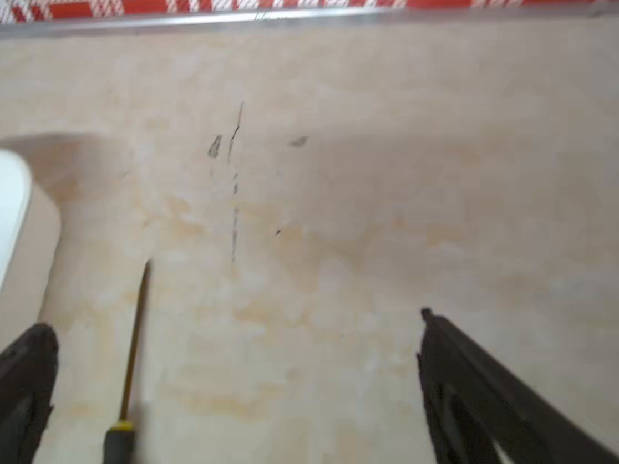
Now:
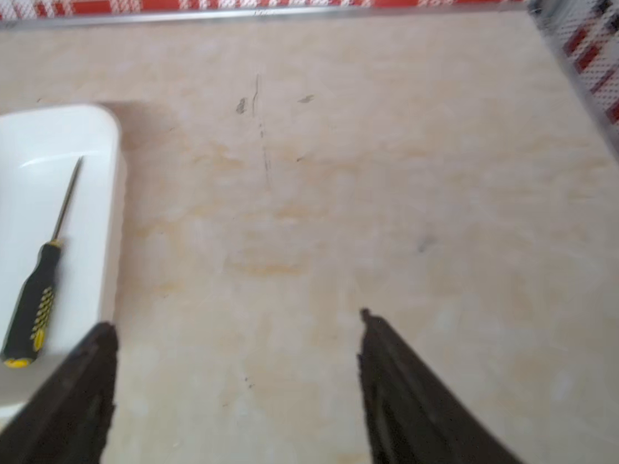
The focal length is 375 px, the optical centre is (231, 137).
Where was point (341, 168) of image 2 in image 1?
[333, 248]
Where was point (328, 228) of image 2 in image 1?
[302, 341]
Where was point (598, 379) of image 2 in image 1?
out of view
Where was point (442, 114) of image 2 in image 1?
[491, 174]
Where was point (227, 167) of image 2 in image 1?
[183, 231]
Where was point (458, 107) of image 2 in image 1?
[518, 164]
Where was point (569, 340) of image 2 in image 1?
out of view
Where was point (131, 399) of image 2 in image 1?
out of view
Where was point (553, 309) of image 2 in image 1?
out of view
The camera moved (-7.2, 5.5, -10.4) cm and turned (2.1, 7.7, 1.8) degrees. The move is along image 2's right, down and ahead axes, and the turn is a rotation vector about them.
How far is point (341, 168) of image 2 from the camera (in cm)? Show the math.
Same point in image 1: (333, 248)
Lens distortion: small
Without the rotation = (333, 248) rotated by (-2.1, -7.7, -1.8) degrees = (285, 257)
Parallax in y = 257 - 168 = 89 px
Pixels from centre = 257 - 137 = 120 px
Depth = (focal length · move down - pixels from centre · move ahead) / parallax = (375 · 5.5 - 120 · (-10.4)) / 89 = (2062.5 - (-1248)) / 89 = 3310.5 / 89 = 37.2 cm
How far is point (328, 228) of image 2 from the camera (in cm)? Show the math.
Same point in image 1: (302, 341)
Lens distortion: small, but non-square pixels can throw off triangulation
Depth by eye ≈ 34.8 cm
